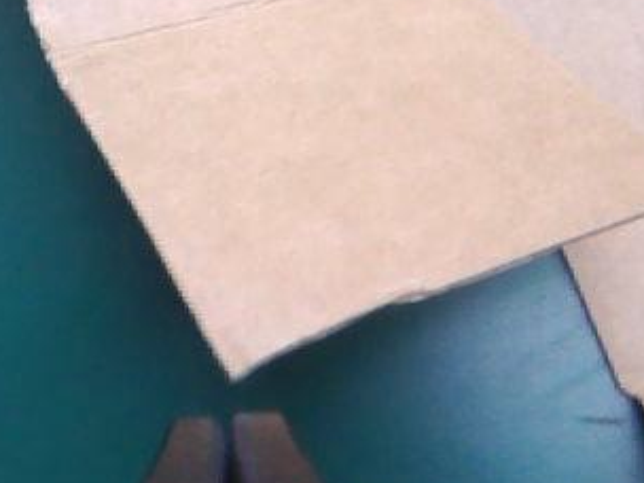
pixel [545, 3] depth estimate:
244 millimetres
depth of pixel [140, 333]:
246 millimetres
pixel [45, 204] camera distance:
251 millimetres
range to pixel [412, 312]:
242 millimetres
